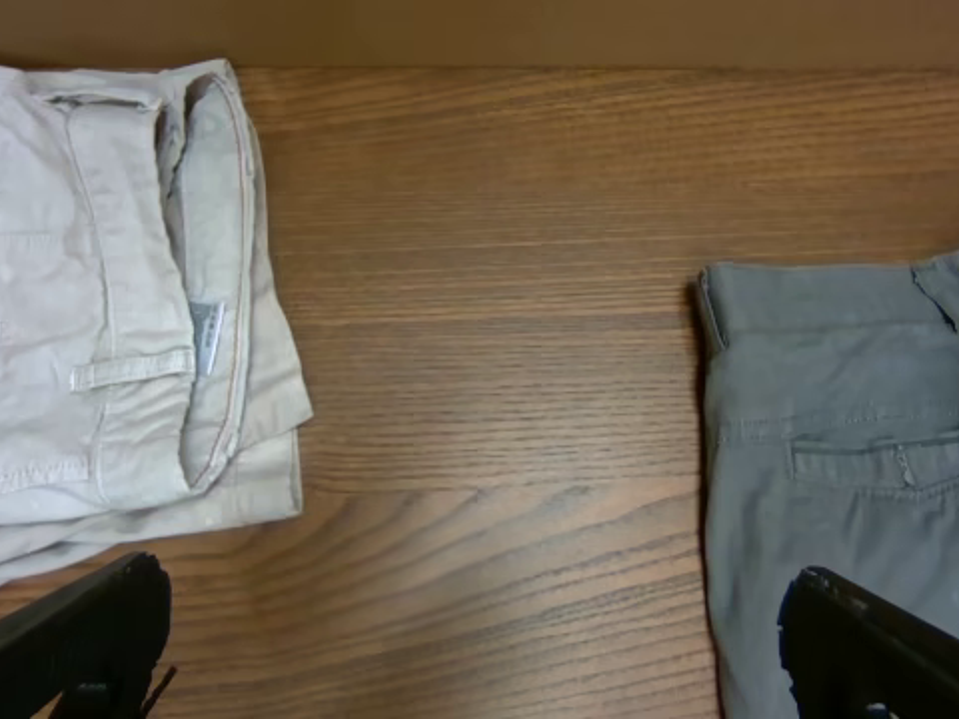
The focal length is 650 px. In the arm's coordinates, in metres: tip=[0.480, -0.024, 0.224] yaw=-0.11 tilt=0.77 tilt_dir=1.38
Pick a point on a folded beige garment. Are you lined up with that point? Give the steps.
Folded beige garment: pixel (40, 300)
Going straight down, the gripper lands at: (437, 576)
Offset right in the image ≈ -0.193 m
Offset up in the image ≈ 0.123 m
Image right, in the arm's axes = (cos(yaw), sin(yaw)) = (cos(-0.11), sin(-0.11)) = (0.994, -0.110)
Image up, in the arm's axes = (-sin(yaw), cos(yaw)) = (0.110, 0.994)
Move = offset right × image right + offset up × image up = -0.193 × (0.994, -0.110) + 0.123 × (0.110, 0.994) = (-0.178, 0.143) m
Goal = tip + move = (0.480, -0.024) + (-0.178, 0.143) = (0.302, 0.119) m
Length of the move = √((-0.178)² + 0.143²) = 0.228 m
Lined up (within 0.02 m)? 0.228 ≥ 0.02, so no
